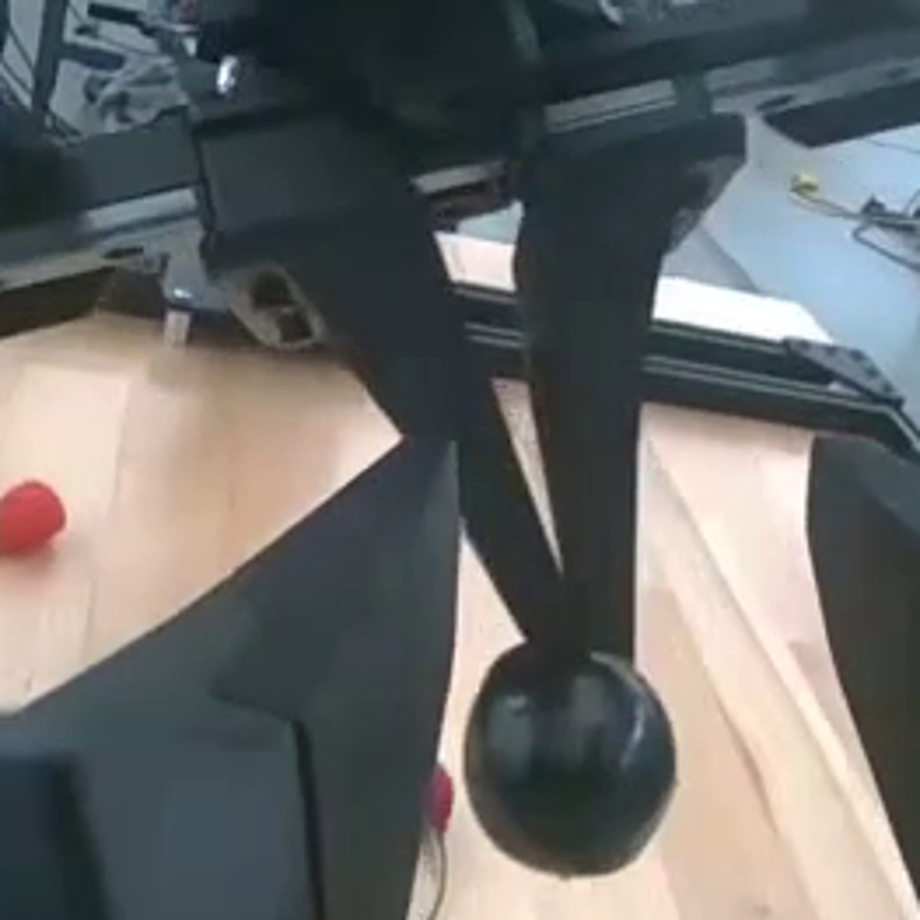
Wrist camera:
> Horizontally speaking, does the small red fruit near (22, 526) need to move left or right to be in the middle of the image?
Right
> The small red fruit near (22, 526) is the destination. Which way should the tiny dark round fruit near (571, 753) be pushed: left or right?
Left
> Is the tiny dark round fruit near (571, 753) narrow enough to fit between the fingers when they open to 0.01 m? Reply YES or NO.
NO
